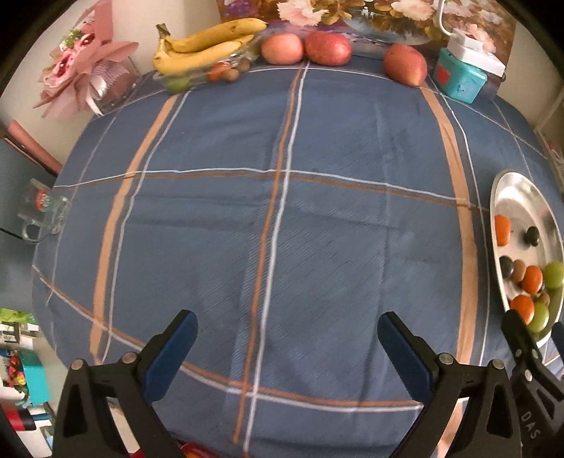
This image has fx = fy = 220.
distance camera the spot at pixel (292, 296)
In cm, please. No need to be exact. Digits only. 18
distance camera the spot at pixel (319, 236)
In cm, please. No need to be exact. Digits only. 19
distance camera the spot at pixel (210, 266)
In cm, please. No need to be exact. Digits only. 19
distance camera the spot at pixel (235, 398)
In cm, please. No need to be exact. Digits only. 16
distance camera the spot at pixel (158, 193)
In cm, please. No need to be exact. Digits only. 23
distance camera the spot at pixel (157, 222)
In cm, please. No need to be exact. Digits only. 22
